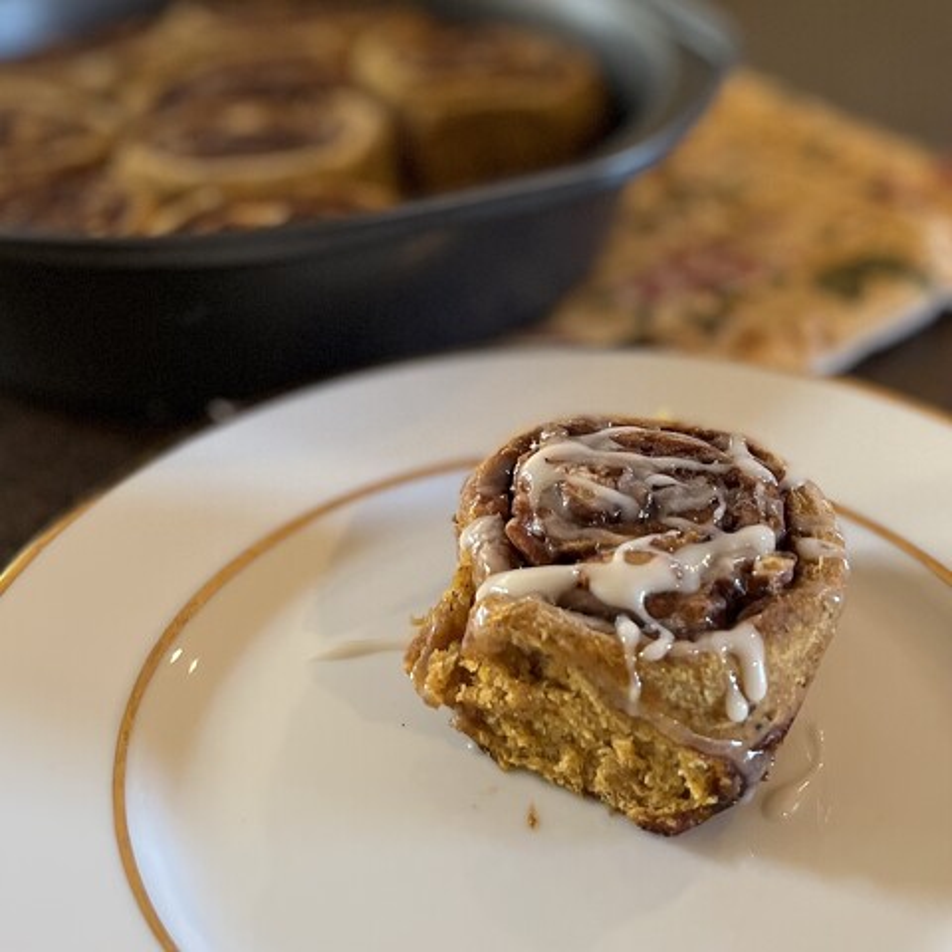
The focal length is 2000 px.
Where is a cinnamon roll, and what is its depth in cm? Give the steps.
Pixel: (635, 611)
Opposite edges: (417, 687), (841, 540)
Span in pixels = sqrt((841 - 417)^2 + (687 - 540)^2) = 449 px
Physical span: about 7.5 cm
Depth = focal length * physical span / span in pixels = 2000 * 7.5 / 449 = 33.4 cm
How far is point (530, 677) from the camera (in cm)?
33.8
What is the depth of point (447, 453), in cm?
41.3
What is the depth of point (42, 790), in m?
0.329
